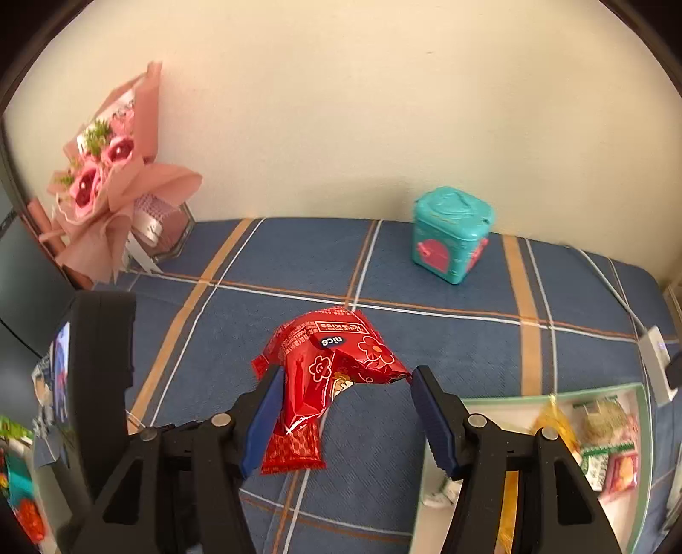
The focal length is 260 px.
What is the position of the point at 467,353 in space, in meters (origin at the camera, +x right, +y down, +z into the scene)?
(0.125, 0.056, 0.244)

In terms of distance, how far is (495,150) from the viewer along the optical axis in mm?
255

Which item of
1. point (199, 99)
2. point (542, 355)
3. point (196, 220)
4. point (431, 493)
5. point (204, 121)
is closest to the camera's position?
point (431, 493)

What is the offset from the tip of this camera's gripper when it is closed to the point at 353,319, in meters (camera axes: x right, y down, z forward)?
(0.003, -0.026, 0.005)

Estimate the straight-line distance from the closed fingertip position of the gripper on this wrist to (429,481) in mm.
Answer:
126

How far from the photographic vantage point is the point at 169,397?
249mm

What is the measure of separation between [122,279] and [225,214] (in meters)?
0.273

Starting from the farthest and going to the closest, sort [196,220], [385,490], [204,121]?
[196,220] > [204,121] > [385,490]

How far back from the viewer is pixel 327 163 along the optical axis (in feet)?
1.100

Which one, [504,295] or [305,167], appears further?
[305,167]

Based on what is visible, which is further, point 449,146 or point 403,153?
point 403,153

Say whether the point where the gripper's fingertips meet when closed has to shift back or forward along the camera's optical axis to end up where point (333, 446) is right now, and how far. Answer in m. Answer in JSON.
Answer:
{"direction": "forward", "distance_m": 0.081}

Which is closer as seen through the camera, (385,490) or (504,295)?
(385,490)

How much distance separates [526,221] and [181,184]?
505 millimetres

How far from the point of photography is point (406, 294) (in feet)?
0.983

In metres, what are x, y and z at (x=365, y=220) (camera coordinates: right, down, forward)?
(0.031, -0.124, 0.395)

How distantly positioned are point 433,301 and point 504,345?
0.318 feet

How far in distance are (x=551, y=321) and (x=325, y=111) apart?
38.4 cm

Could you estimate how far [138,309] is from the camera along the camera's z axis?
0.345m

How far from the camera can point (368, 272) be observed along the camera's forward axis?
0.327m

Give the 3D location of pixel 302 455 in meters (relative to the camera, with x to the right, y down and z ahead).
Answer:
(-0.038, 0.137, 0.197)

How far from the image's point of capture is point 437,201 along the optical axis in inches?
10.39

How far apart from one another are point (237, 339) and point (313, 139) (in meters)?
0.281

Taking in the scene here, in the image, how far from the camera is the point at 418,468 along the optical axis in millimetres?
188

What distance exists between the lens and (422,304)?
0.946 ft

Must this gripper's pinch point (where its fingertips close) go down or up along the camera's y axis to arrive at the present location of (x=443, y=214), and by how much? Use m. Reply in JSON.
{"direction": "up", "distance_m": 0.127}

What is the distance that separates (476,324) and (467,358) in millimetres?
44
